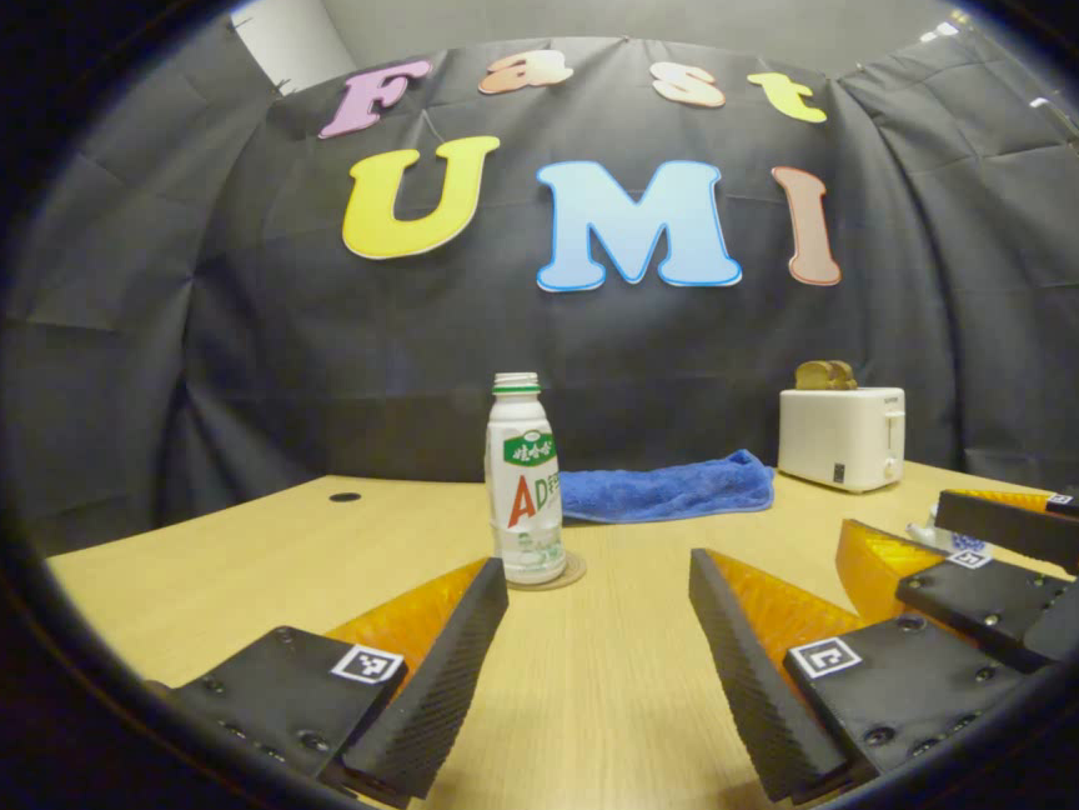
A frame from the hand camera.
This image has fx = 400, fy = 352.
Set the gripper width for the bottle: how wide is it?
~2.4 in
